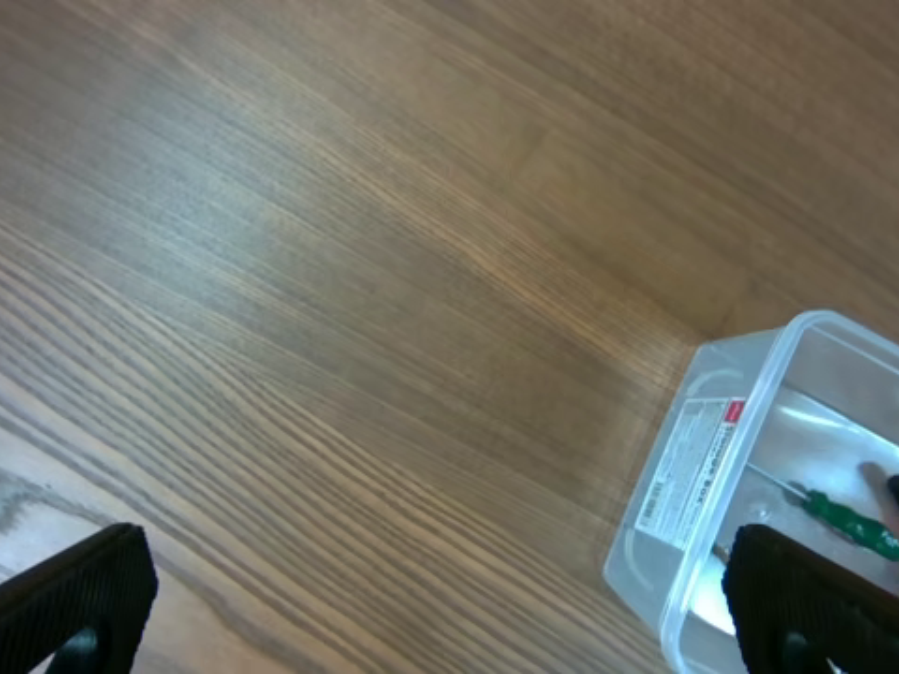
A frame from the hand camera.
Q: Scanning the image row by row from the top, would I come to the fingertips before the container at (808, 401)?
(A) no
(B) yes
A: A
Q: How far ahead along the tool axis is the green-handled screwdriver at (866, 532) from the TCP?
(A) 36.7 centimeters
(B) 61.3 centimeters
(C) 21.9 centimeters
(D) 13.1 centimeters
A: C
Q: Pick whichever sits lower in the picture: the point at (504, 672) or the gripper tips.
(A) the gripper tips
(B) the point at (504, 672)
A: B
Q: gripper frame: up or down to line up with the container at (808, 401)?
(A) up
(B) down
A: B
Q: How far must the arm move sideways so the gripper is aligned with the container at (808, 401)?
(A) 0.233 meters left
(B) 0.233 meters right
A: B
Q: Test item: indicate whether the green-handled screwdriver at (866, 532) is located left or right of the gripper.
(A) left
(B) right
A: B
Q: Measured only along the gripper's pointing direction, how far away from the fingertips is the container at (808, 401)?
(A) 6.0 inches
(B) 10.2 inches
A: B
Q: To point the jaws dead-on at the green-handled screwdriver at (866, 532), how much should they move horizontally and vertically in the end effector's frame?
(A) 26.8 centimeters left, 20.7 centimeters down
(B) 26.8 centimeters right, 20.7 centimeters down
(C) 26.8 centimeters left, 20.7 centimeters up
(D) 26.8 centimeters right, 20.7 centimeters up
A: B
